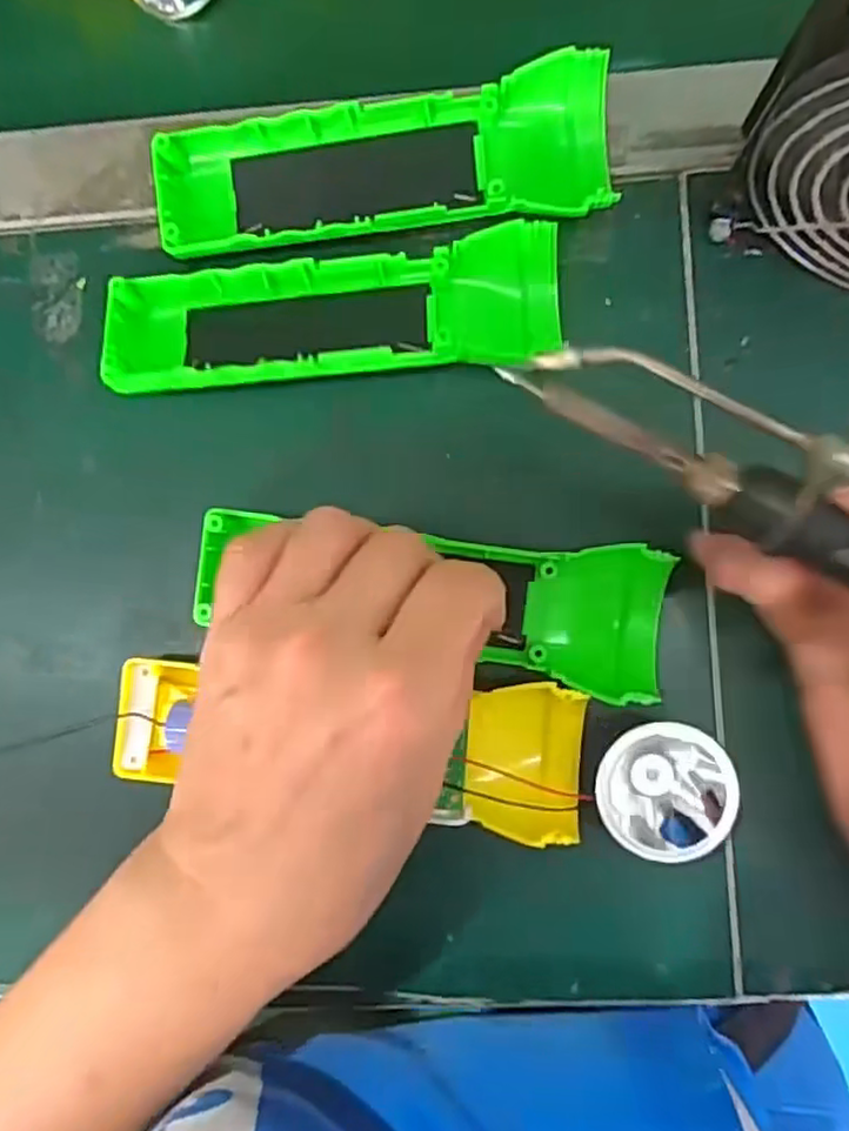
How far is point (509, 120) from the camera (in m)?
0.25
